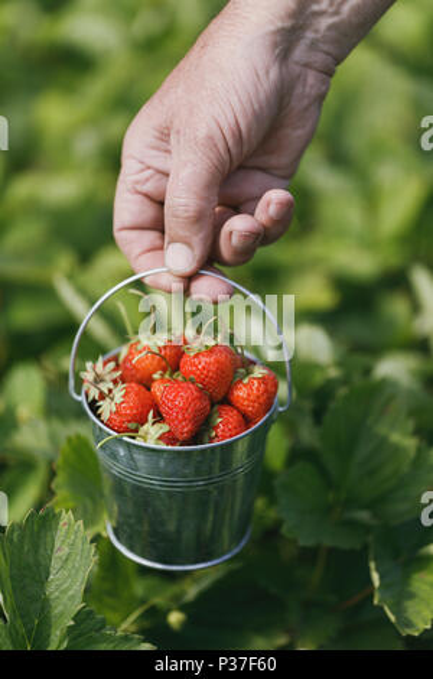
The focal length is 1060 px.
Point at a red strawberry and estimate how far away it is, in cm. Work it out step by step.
Location: (184, 408)
Edges: (179, 382), (189, 438)
Size in pixels = √((189 - 179)² + (438 - 382)²) = 57 px
Actual size ≈ 3.1 cm
Distance from the camera = focal length × actual size / size in pixels = 1060 × 3.1 / 57 = 57.6 cm
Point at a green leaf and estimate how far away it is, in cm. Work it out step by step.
Location: (367, 442)
Edges: (355, 504), (377, 383)
Size in pixels = √((377 - 355)² + (504 - 383)²) = 123 px
Actual size ≈ 8.1 cm
Distance from the camera = focal length × actual size / size in pixels = 1060 × 8.1 / 123 = 69.8 cm
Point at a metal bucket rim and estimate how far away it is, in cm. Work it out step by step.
Location: (176, 447)
Edges: (90, 418), (261, 425)
Size in pixels = √((261 - 90)² + (425 - 418)²) = 171 px
Actual size ≈ 9.1 cm
Distance from the camera = focal length × actual size / size in pixels = 1060 × 9.1 / 171 = 56.4 cm
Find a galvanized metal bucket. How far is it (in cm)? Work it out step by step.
Location: (179, 481)
Edges: (162, 267), (185, 568)
Size in pixels = √((185 - 162)² + (568 - 267)²) = 302 px
Actual size ≈ 17.3 cm
Distance from the camera = focal length × actual size / size in pixels = 1060 × 17.3 / 302 = 60.7 cm
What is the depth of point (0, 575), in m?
0.564
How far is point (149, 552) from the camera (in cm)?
63.0
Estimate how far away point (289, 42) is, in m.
0.679
